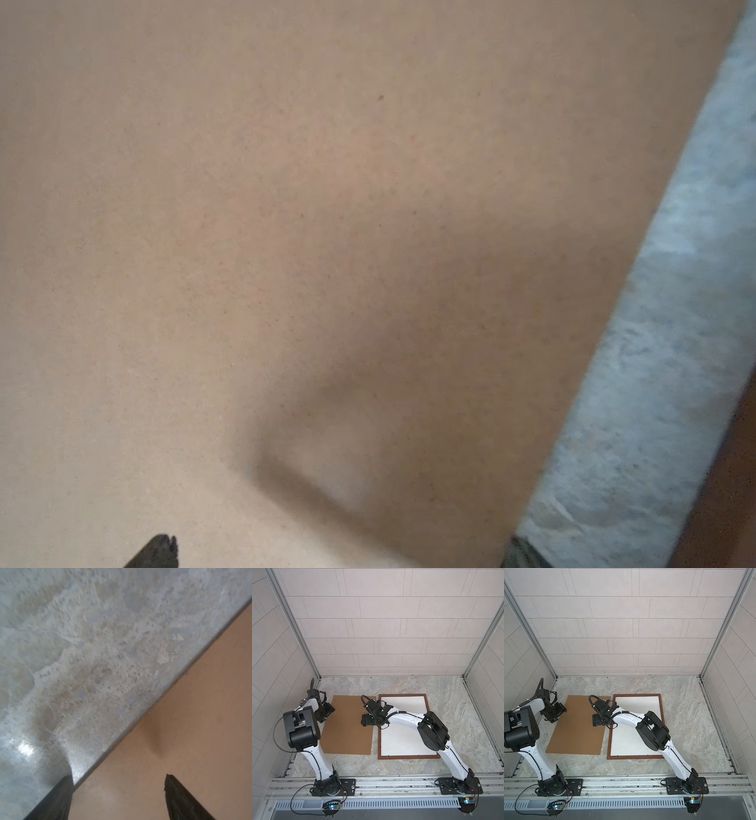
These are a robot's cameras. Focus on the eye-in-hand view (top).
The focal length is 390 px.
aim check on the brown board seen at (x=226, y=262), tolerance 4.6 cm no
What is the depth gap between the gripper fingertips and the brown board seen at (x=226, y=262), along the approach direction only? approximately 5.8 cm
